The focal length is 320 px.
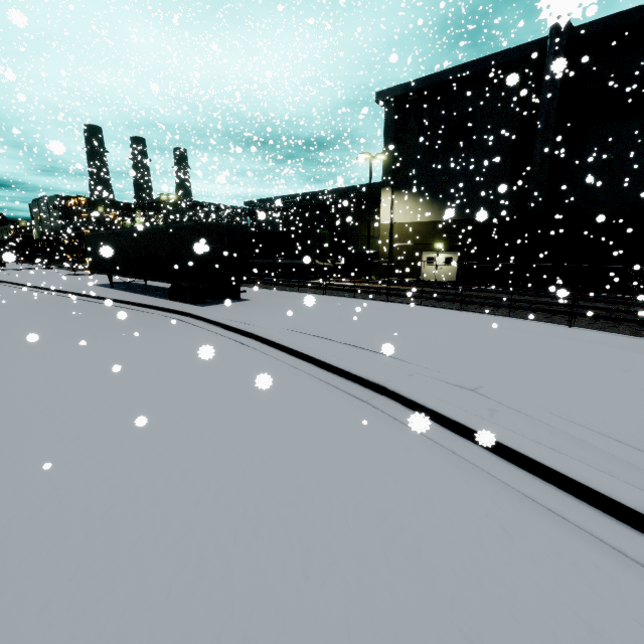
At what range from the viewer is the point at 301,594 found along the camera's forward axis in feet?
8.32

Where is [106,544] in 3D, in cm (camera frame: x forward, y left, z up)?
(297, 199, -206)

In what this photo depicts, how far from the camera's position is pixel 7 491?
11.9ft

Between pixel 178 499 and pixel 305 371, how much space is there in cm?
390

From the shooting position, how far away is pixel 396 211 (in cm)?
2911

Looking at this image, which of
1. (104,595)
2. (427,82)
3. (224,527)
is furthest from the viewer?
(427,82)

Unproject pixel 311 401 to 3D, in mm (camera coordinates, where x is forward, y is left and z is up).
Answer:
(5805, 190, -1442)

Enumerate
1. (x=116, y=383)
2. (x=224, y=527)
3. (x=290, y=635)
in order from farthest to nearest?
(x=116, y=383), (x=224, y=527), (x=290, y=635)

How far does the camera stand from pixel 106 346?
30.4 ft

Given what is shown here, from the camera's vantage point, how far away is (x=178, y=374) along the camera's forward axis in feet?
23.3

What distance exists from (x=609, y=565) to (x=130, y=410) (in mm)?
6411

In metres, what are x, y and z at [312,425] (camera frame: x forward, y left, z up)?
(5.03, 0.15, -1.61)

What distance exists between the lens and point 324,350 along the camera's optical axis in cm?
797

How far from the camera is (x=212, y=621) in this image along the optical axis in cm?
235

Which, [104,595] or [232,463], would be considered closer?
[104,595]

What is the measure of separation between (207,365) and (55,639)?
5625 mm

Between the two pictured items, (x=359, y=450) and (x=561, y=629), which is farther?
(x=359, y=450)

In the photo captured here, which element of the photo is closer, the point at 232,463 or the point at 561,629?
the point at 561,629

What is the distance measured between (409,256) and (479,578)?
28443mm

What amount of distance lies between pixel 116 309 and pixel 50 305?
424cm

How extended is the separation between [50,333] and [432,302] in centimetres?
1531

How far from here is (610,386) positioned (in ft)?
19.0

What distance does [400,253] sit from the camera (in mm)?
29547
